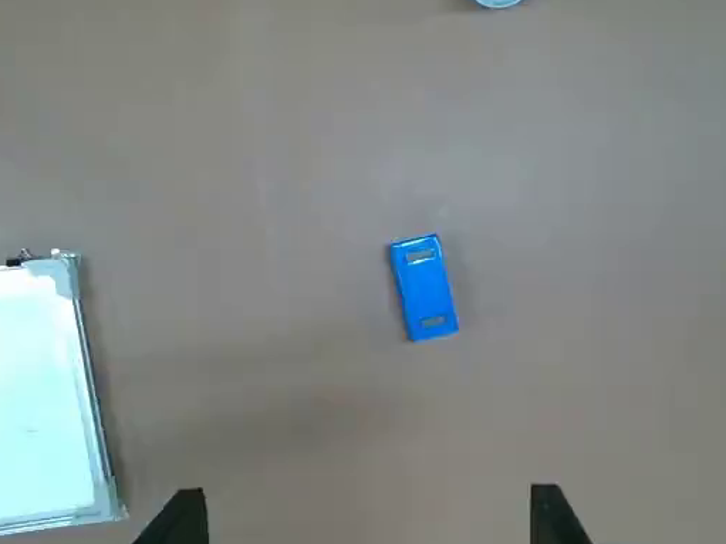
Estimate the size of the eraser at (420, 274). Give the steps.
Real span ≈ 11.0 cm
Opposite edges: (412, 238), (435, 338)
Apparent span = sqrt((435 - 412)^2 + (338 - 238)^2) = 103 px
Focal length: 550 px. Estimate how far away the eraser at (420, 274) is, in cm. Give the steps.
Depth = focal length * real span / apparent span = 550 * 11.0 / 103 = 58.7 cm
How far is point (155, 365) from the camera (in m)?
0.608
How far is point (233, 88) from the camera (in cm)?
58.7
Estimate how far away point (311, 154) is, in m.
0.598
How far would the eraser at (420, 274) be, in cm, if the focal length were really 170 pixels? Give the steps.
Depth = focal length * real span / apparent span = 170 * 11.0 / 103 = 18.2 cm
